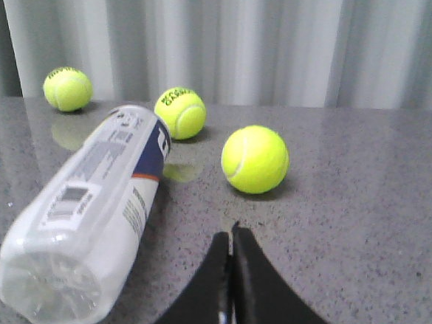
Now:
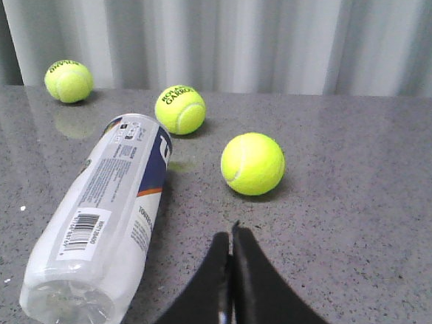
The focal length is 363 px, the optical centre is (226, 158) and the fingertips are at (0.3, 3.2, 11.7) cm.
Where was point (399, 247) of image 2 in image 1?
[414, 245]
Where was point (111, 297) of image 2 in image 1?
[98, 276]
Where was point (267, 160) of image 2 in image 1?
[270, 152]
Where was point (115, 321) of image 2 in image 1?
[101, 311]
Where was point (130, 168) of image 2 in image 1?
[125, 151]
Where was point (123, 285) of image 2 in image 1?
[112, 264]
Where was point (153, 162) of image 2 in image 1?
[150, 151]
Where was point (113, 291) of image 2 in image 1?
[100, 268]
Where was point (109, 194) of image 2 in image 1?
[101, 171]
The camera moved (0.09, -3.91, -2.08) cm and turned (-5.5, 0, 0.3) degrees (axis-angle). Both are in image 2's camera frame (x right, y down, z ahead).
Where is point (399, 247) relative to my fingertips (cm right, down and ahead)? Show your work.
Match in image 1: (414, 245)
Lens distortion: small
With the camera's turn undone = (414, 245) rotated by (5.5, 0, -0.3) degrees = (411, 208)
Parallax in y = 208 − 247 = -39 px
Pixels from centre = 208 − 158 = 50 px
Depth = (focal length × move down − pixels from centre × move ahead) ÷ parallax = (363 × (-3.91) − 50 × (-2.08)) ÷ (-39) = (-1419.33 − (-104)) ÷ (-39) = -1315.33 ÷ (-39) = 33.7 cm
Right of the camera ≈ 15.9 cm
Down from the camera ≈ 8.2 cm
Offset = (right, down, depth) − fingertips = (15.9, 8.2, 33.7) − (0.3, 3.2, 11.7) = (15.6, 5.0, 22.0) cm
Would the fingertips close on that exact spot? no
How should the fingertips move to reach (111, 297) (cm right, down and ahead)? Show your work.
Match in image 1: (98, 276)
Lens distortion: small
With the camera's turn undone = (98, 276) rotated by (5.5, 0, -0.3) degrees = (102, 239)
Parallax in y = 239 − 297 = -58 px
Pixels from centre = 239 − 158 = 81 px
Depth = (focal length × move down − pixels from centre × move ahead) ÷ parallax = (363 × (-3.91) − 81 × (-2.08)) ÷ (-58) = (-1419.33 − (-168.48)) ÷ (-58) = -1250.85 ÷ (-58) = 21.6 cm
Right of the camera = (x − centre x) × depth ÷ focal length = (111 − 226) × 21.6 ÷ 363 = -6.8 cm
Down from the camera = (y − centre y) × depth ÷ focal length = (297 − 158) × 21.6 ÷ 363 = 8.3 cm
Offset = (right, down, depth) − fingertips = (-6.8, 8.3, 21.6) − (0.3, 3.2, 11.7) = (-7.1, 5.1, 9.9) cm
Would the fingertips close on that exact spot? no
